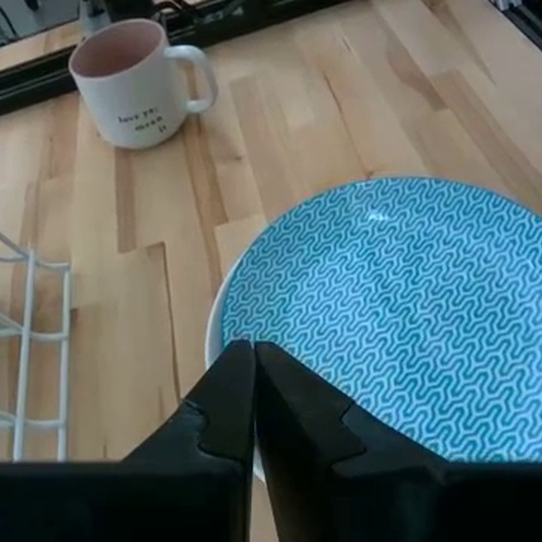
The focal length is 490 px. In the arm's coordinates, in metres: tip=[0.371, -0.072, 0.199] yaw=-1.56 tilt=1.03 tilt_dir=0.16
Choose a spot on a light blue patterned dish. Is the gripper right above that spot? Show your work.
Light blue patterned dish: pixel (417, 286)
Going straight down, the gripper lands at: (321, 535)
Error right in the picture ~ 0.081 m
Error up in the picture ~ 0.132 m
Picture right, in the arm's axes = (cos(yaw), sin(yaw)) = (cos(-1.56), sin(-1.56)) = (0.011, -1.000)
Picture up, in the arm's axes = (-sin(yaw), cos(yaw)) = (1.000, 0.011)
Move = error right * picture right + error up * picture up = 0.081 * (0.011, -1.000) + 0.132 * (1.000, 0.011) = (0.133, -0.080) m
Target = tip + move = (0.371, -0.072) + (0.133, -0.080) = (0.504, -0.152) m
Distance to move = sqrt(0.133**2 + (-0.080)**2) = 0.155 m
Lined up (within 0.02 m)? 0.155 >= 0.02, so no
